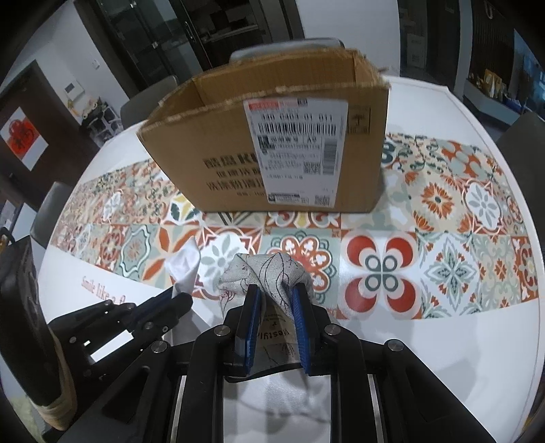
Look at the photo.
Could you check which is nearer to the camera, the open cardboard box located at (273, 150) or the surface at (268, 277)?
Should be the surface at (268, 277).
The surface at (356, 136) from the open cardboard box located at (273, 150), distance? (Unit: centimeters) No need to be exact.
Roughly 7 cm.
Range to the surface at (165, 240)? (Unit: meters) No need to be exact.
I'd estimate 0.29 m.
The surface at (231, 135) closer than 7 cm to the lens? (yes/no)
No
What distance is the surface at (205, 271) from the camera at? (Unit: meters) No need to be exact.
The camera is 0.24 m from the surface at (205, 271).
